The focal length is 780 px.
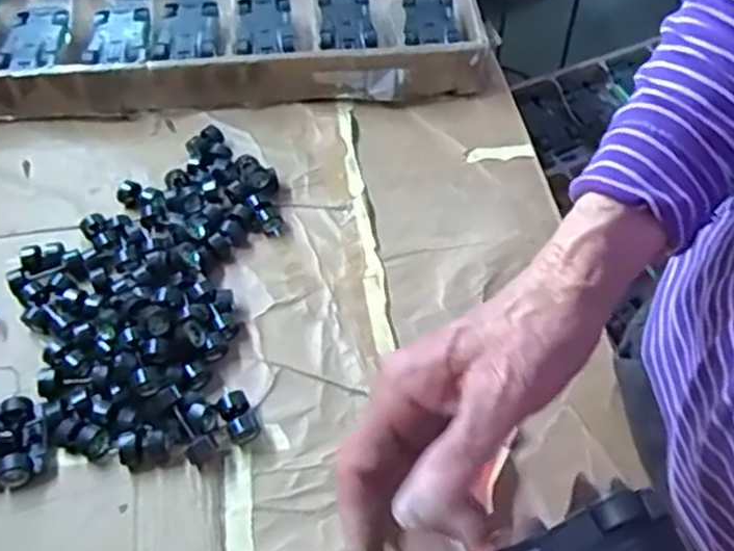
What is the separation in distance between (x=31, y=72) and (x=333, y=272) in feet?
1.132

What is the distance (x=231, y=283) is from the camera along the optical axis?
2.103 ft

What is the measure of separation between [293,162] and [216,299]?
0.533 ft

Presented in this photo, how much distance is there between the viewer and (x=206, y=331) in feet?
1.926

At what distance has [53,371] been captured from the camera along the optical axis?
1.924 feet

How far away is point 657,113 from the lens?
1.177 ft

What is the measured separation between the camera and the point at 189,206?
0.669 metres

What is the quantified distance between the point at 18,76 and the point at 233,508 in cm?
44.5

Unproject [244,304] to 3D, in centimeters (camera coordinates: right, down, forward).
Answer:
(-9.6, 2.1, 62.9)

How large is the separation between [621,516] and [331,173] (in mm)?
449

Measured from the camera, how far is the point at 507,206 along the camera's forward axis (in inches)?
26.96

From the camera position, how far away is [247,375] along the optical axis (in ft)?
1.957

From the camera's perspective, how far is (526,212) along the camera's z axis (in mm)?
678

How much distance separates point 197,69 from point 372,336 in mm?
304

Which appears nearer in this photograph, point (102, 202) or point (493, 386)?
point (493, 386)

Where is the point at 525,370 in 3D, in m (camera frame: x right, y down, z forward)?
(0.063, 0.037, 0.313)

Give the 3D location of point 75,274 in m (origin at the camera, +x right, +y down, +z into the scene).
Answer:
(-0.233, -0.003, 0.640)

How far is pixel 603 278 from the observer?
0.339 metres

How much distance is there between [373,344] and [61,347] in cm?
22.9

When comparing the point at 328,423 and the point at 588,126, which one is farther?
the point at 588,126

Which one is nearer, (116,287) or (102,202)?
(116,287)

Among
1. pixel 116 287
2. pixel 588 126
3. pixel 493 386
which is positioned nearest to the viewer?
pixel 493 386

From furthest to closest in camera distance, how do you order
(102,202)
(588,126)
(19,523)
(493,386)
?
1. (588,126)
2. (102,202)
3. (19,523)
4. (493,386)
